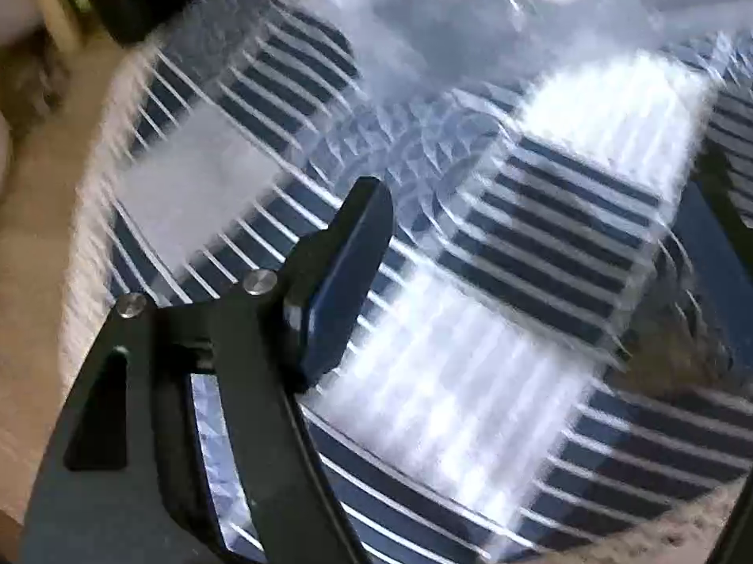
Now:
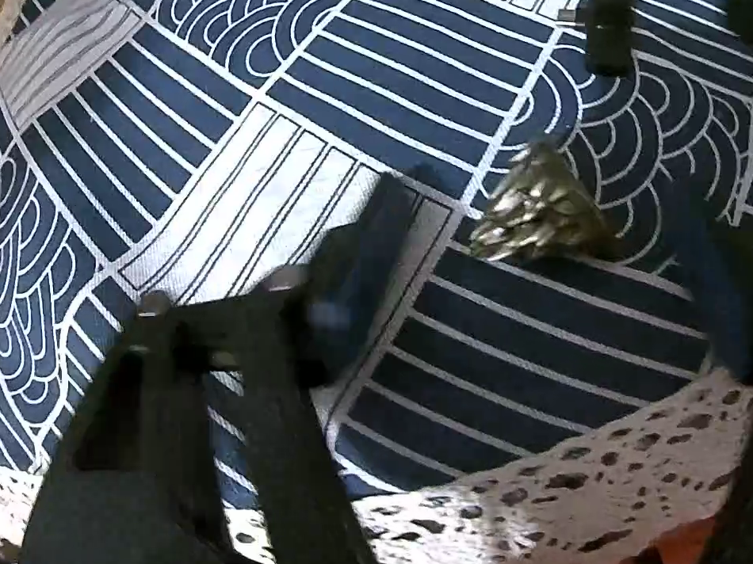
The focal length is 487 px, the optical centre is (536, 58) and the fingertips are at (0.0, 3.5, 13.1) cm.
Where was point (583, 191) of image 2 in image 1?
[690, 338]
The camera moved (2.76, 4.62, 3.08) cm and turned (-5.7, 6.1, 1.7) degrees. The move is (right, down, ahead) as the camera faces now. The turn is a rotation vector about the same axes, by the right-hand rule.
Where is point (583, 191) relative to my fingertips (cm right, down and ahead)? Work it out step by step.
Same point in image 1: (690, 338)
Lens distortion: too large to triangulate
Estimated depth ≈ 11.4 cm
Right of the camera = (x - centre x) × depth / focal length = (583 - 536) × 11.4 / 487 = 1.1 cm
Down from the camera = (y - centre y) × depth / focal length = (191 - 58) × 11.4 / 487 = 3.1 cm
Offset = (right, down, depth) - fingertips = (1.1, 3.1, 11.4) - (0.0, 3.5, 13.1) = (1.1, -0.4, -1.7) cm
Is that point where the fingertips would close? yes
